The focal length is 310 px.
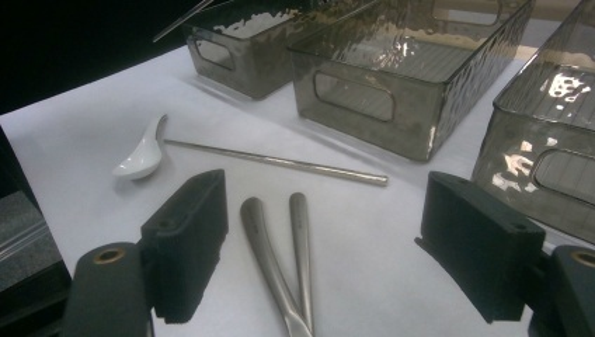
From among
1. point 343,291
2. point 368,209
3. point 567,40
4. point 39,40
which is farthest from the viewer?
point 39,40

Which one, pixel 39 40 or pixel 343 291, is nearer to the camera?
pixel 343 291

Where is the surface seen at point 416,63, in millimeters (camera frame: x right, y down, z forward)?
(155, -137, 397)

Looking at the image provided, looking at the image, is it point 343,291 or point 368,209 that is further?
point 368,209

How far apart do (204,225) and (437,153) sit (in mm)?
244

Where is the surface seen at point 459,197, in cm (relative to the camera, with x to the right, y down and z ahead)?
(4.4, 0.8, 8.3)

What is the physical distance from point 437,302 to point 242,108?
28.4cm

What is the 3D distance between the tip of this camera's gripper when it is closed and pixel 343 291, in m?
0.107

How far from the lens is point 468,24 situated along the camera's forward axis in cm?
40.2

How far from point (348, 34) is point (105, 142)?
0.308 meters

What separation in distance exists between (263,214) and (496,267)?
0.186 m

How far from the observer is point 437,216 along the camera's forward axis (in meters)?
0.093

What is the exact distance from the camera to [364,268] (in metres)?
0.200

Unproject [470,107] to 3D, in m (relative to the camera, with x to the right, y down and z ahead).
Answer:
(0.173, -0.061, 0.302)

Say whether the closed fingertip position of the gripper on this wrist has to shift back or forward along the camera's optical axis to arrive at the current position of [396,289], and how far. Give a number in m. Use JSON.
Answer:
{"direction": "forward", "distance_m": 0.075}

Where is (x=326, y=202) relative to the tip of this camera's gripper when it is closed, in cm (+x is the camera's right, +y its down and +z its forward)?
(1.5, 2.1, 13.2)

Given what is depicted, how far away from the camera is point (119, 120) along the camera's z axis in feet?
1.254

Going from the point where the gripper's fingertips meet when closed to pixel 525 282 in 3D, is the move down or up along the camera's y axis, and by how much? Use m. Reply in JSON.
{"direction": "down", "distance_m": 0.019}

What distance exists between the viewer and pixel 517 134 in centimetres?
18.1

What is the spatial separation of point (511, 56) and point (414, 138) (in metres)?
0.224

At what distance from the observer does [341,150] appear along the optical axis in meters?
0.290

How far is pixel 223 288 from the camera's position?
201mm

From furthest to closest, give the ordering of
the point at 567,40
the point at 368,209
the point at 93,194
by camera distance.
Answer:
the point at 567,40
the point at 93,194
the point at 368,209

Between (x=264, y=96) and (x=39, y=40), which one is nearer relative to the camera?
(x=264, y=96)

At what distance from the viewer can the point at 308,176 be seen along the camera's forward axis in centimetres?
26.9

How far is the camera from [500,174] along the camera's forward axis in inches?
8.05

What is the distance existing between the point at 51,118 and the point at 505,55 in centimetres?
57.0
